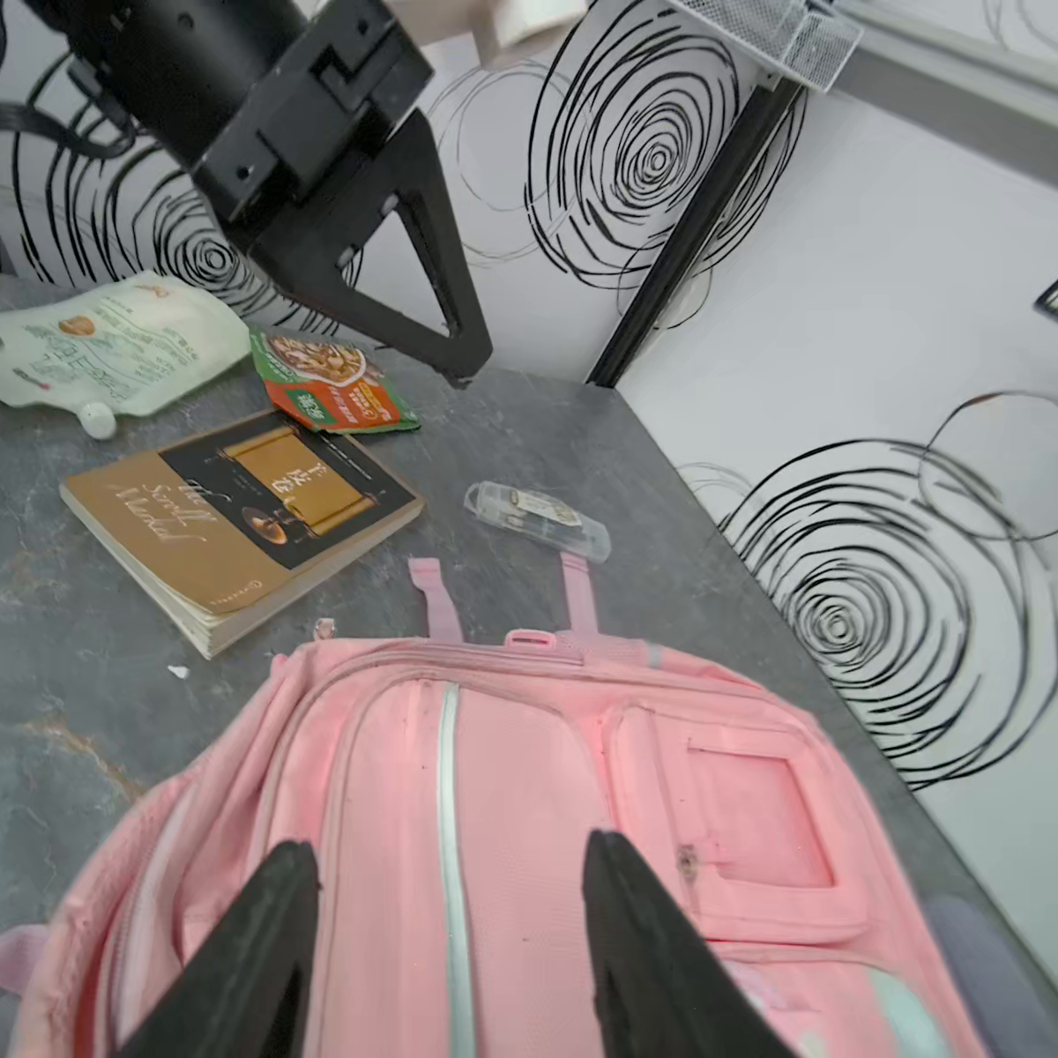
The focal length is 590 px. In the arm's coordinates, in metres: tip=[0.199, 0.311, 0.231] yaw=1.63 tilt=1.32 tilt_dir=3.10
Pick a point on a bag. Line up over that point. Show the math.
Bag: at (440, 758)
Where the gripper would land: below the image
Error right in the image ≈ 0.064 m
Error up in the image ≈ 0.109 m
Image right, in the arm's axes = (cos(yaw), sin(yaw)) = (cos(1.63), sin(1.63)) = (-0.059, 0.998)
Image up, in the arm's axes = (-sin(yaw), cos(yaw)) = (-0.998, -0.059)
Move = error right * image right + error up * image up = 0.064 * (-0.059, 0.998) + 0.109 * (-0.998, -0.059) = (-0.113, 0.057) m
Target = tip + move = (0.199, 0.311) + (-0.113, 0.057) = (0.086, 0.368) m
Length of the move = sqrt((-0.113)^2 + 0.057^2) = 0.127 m
Already lined up (within 0.02 m)? 0.127 >= 0.02, so no
